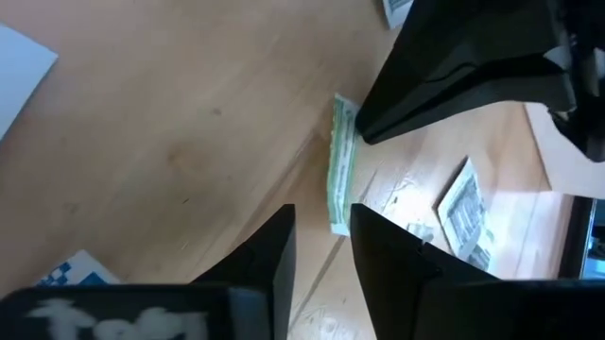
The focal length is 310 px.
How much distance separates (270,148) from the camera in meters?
0.115

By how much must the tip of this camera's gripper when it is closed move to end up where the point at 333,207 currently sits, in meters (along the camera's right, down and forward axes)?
(0.003, -0.002, 0.025)

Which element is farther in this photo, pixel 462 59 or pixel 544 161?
pixel 544 161

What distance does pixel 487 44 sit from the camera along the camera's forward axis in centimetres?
10.0

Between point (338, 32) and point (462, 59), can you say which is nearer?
point (462, 59)

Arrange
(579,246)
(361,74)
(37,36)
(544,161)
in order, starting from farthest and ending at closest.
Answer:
1. (579,246)
2. (544,161)
3. (361,74)
4. (37,36)

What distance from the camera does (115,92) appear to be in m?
0.083

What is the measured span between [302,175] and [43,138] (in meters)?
0.081

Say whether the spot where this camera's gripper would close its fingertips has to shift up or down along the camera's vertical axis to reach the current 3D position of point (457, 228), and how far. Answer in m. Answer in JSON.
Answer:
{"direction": "down", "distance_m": 0.021}

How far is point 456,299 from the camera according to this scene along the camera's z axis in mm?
48

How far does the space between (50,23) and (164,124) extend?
3.4 cm

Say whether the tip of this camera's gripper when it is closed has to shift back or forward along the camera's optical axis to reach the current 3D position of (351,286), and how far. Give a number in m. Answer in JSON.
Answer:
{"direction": "forward", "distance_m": 0.034}

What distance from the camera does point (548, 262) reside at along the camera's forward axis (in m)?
0.351

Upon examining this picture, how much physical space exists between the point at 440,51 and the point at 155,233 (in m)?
0.112

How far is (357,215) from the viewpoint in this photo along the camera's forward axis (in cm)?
9.6

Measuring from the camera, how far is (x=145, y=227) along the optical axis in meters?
0.088

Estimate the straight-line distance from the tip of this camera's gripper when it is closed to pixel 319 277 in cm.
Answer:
3.5

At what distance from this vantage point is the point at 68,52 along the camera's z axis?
7.6 centimetres

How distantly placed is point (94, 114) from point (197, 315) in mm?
69

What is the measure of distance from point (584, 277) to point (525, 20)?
44.1 centimetres

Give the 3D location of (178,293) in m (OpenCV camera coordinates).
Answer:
(-0.014, 0.014, 0.035)

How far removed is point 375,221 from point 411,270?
28 mm

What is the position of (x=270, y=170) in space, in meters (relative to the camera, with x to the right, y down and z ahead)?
(-0.011, 0.001, 0.115)

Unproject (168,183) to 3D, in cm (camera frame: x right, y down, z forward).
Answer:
(-4.0, 0.4, 9.2)

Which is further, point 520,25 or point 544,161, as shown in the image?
point 544,161

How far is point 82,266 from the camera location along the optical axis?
7.9 cm

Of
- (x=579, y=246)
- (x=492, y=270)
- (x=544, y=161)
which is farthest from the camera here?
(x=579, y=246)
